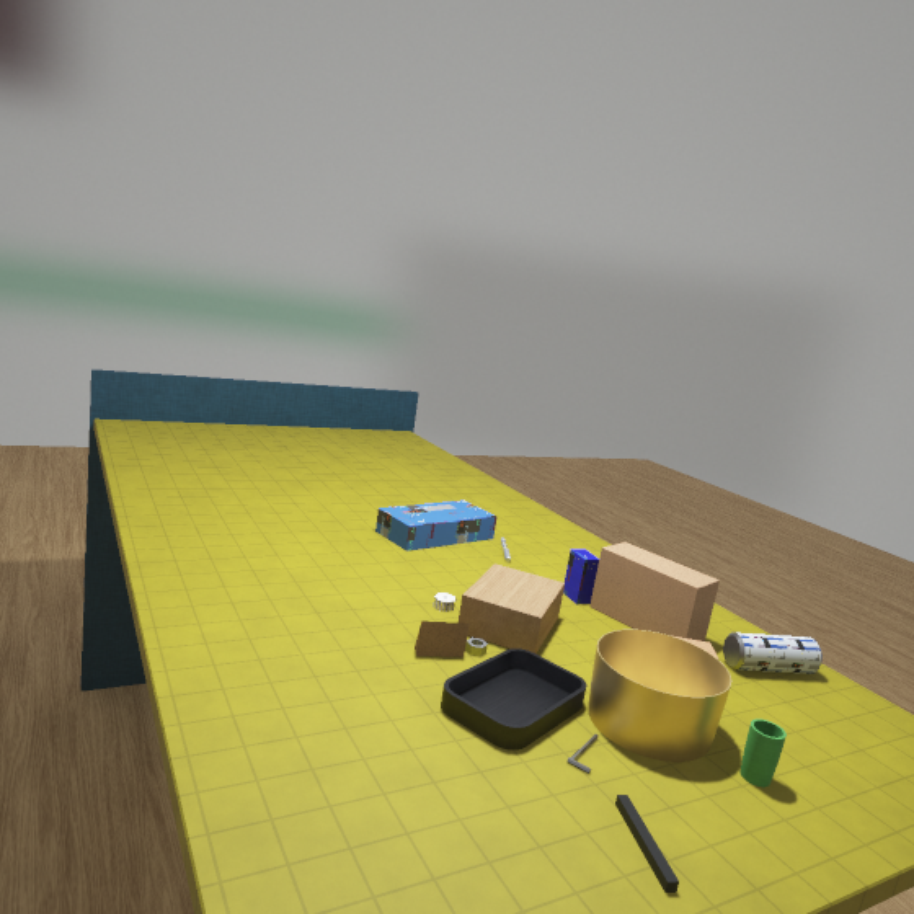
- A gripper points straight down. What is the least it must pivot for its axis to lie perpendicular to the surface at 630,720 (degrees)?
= 86
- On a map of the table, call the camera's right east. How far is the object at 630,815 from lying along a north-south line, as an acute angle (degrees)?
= 13
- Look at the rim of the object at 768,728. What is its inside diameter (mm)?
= 31
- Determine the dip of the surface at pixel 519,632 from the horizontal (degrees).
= 90
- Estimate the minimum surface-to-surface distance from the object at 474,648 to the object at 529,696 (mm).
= 39
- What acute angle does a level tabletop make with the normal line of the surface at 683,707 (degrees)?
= 2
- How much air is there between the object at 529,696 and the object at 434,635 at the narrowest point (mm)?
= 52
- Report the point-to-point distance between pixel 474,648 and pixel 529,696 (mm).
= 114
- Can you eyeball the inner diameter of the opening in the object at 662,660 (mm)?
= 156
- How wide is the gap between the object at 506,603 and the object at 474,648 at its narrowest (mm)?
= 23
